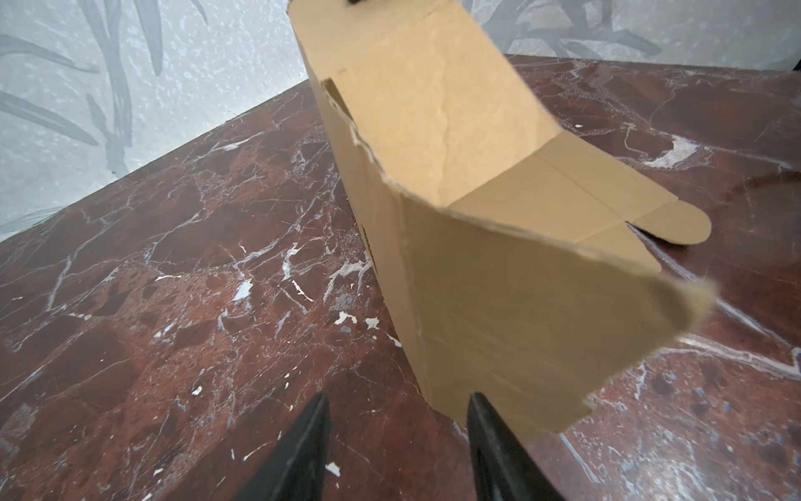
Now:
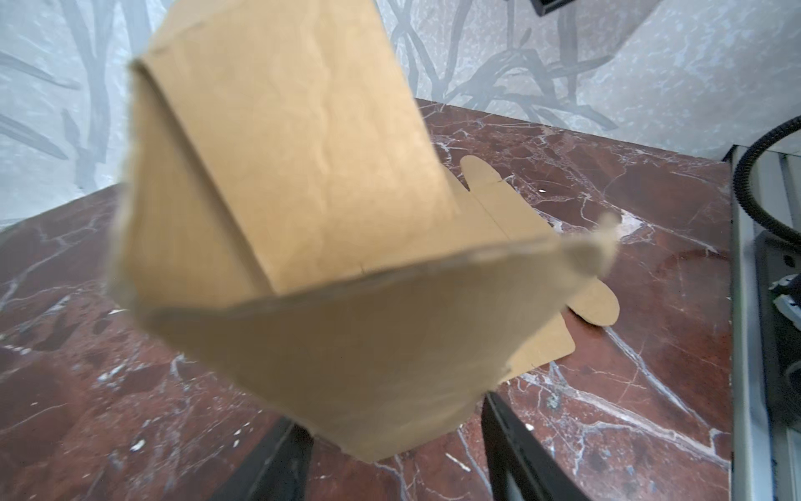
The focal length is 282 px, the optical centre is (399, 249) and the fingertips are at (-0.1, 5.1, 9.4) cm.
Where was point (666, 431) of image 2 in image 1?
[740, 353]
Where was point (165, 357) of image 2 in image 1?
[211, 314]
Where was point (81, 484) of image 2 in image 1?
[152, 424]
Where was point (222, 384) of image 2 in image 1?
[267, 335]
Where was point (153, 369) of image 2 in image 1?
[201, 325]
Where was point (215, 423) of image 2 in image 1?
[265, 369]
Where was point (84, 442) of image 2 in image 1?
[149, 390]
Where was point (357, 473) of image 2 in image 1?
[407, 406]
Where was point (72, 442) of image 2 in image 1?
[139, 390]
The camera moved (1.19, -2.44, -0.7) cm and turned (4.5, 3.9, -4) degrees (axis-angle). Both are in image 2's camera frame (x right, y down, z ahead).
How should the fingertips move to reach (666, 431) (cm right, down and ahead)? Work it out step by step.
Match in image 1: (740, 353)
Lens distortion: small, but non-square pixels can throw off triangulation
Estimated depth ≈ 17.3 cm
Right of the camera ≈ 16.5 cm
Down from the camera ≈ 10.5 cm
From the fingertips = (right, down, depth) - fingertips = (16.5, 10.5, 17.3) - (-0.1, 5.1, 9.4) = (16.6, 5.4, 7.9) cm
Between the fingers? no
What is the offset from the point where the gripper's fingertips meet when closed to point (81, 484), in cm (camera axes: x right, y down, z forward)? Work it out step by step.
Match in image 1: (152, 424)
Lens distortion: small, but non-square pixels can throw off triangulation
Estimated depth ≈ 17.2 cm
Right of the camera ≈ -19.5 cm
Down from the camera ≈ 13.4 cm
From the fingertips = (right, down, depth) - fingertips = (-19.5, 13.4, 17.2) - (-0.1, 5.1, 9.4) = (-19.4, 8.3, 7.8) cm
Between the fingers? no
